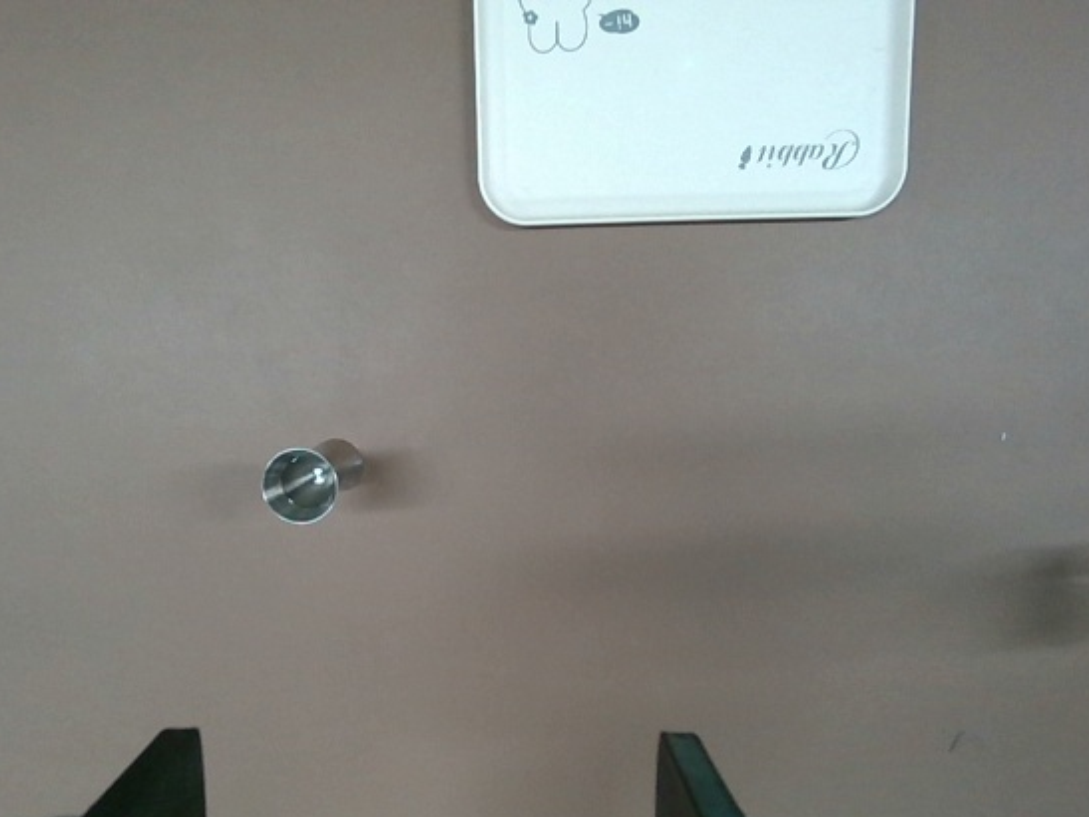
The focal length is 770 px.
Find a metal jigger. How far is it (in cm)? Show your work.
Position in the image: (307, 481)
Endpoints: (287, 450), (336, 502)
Span in the image = sqrt((336 - 287)^2 + (502 - 450)^2) = 71 px
Real span: about 4.5 cm
Distance = focal length * real span / span in the image = 770 * 4.5 / 71 = 48.8 cm
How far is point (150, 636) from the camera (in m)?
0.612
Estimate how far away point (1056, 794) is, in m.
0.627
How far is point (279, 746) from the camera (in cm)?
62.4
